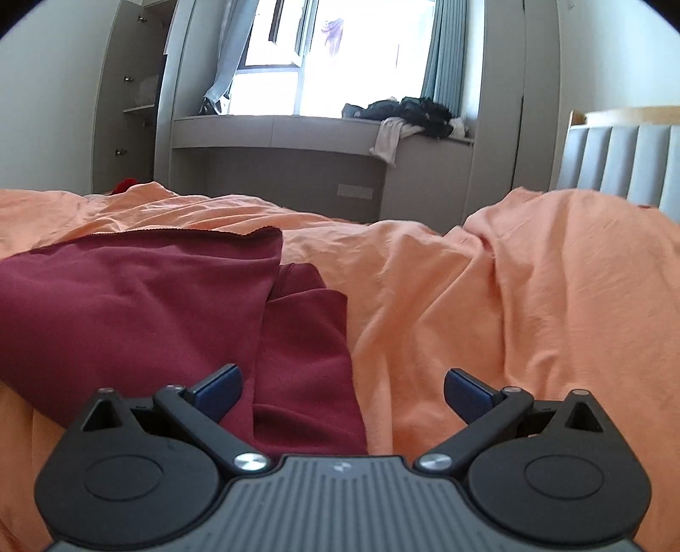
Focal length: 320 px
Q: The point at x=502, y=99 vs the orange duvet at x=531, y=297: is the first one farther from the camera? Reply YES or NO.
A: YES
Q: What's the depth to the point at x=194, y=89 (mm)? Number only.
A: 1662
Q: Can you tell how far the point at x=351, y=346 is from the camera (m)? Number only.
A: 0.227
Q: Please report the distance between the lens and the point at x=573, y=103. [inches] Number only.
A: 47.1
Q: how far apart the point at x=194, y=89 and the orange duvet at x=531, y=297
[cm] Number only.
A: 234.6
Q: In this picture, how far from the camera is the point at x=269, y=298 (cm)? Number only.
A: 24.1
